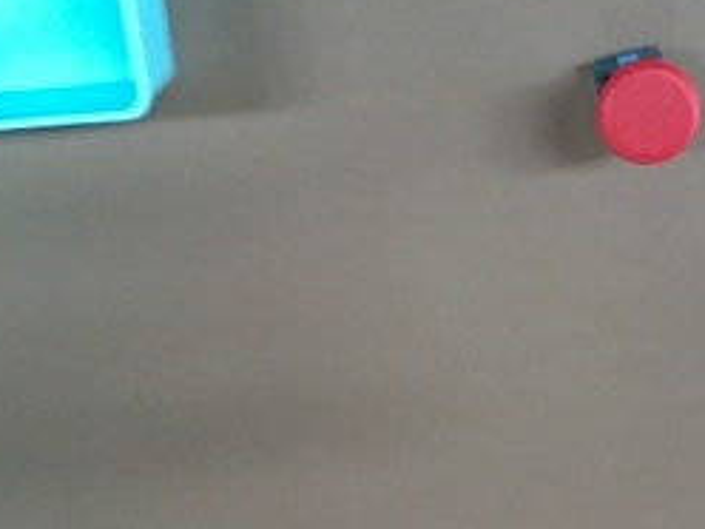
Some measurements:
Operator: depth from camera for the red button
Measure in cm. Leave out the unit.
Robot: 41.1
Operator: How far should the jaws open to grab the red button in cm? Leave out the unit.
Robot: 3.8
